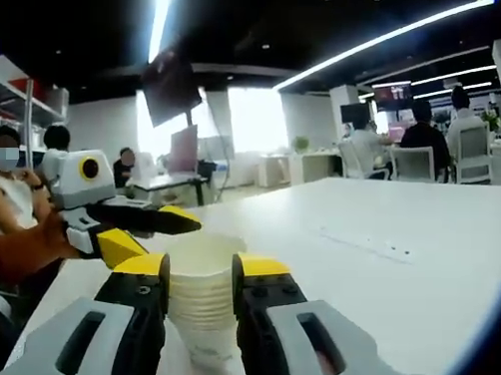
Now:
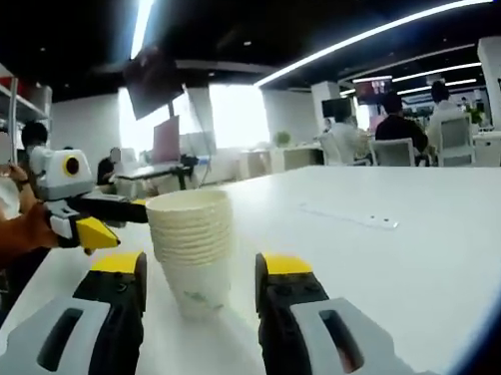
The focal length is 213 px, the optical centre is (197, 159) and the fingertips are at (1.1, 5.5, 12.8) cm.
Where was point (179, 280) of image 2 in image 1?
[190, 337]
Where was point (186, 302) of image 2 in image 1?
[197, 354]
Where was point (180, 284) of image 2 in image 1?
[192, 338]
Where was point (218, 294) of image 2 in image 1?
[227, 347]
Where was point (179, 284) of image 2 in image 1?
[191, 338]
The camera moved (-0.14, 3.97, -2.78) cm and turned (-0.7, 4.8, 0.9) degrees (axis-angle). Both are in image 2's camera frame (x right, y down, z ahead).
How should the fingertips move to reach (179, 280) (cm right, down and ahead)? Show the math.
Same point in image 1: (190, 337)
Lens distortion: too large to triangulate
Depth ~ 15.6 cm
Right of the camera ~ -1.6 cm
Down from the camera ~ 10.2 cm
From the fingertips = (right, down, depth) - fingertips = (-1.6, 10.2, 15.6) - (1.1, 5.5, 12.8) = (-2.7, 4.7, 2.8) cm
Is that point where the fingertips would close? no
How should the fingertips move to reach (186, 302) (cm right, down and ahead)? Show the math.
Same point in image 1: (197, 354)
Lens distortion: too large to triangulate
Depth ~ 16.2 cm
Right of the camera ~ -1.1 cm
Down from the camera ~ 13.2 cm
From the fingertips = (right, down, depth) - fingertips = (-1.1, 13.2, 16.2) - (1.1, 5.5, 12.8) = (-2.2, 7.7, 3.4) cm
Is that point where the fingertips would close? no
